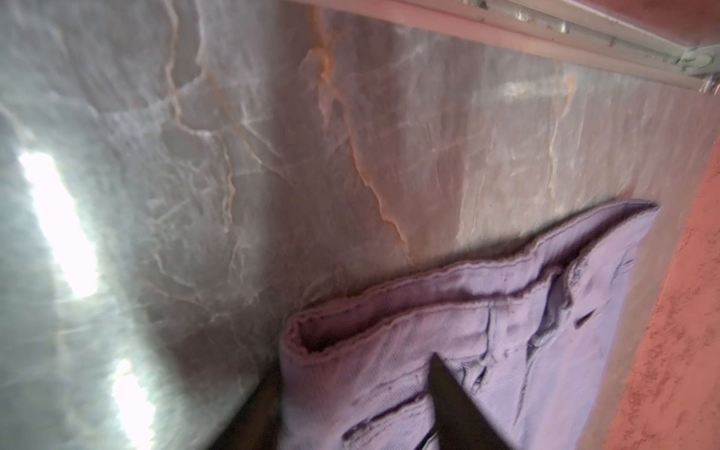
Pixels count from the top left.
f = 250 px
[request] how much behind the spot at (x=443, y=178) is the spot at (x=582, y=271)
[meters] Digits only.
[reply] 0.064
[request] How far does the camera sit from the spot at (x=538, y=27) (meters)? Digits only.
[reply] 0.116
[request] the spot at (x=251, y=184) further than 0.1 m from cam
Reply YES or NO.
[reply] NO
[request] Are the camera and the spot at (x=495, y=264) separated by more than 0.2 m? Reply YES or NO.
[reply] NO
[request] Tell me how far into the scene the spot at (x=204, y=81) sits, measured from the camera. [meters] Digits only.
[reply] 0.061
